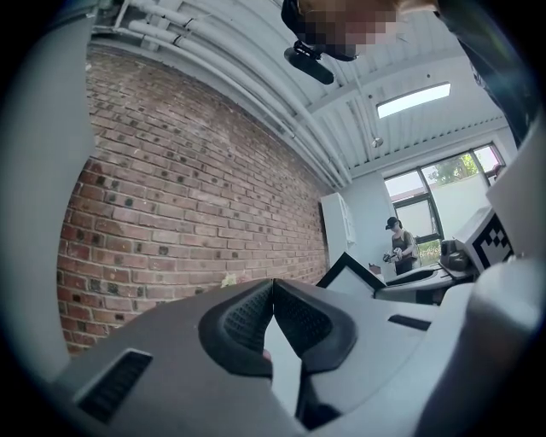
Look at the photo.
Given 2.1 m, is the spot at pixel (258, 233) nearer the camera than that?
yes
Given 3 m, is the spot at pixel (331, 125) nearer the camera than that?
yes
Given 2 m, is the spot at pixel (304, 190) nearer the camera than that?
yes
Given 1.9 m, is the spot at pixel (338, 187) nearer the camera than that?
no
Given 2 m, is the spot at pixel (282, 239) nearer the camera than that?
yes
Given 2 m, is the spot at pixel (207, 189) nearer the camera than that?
yes
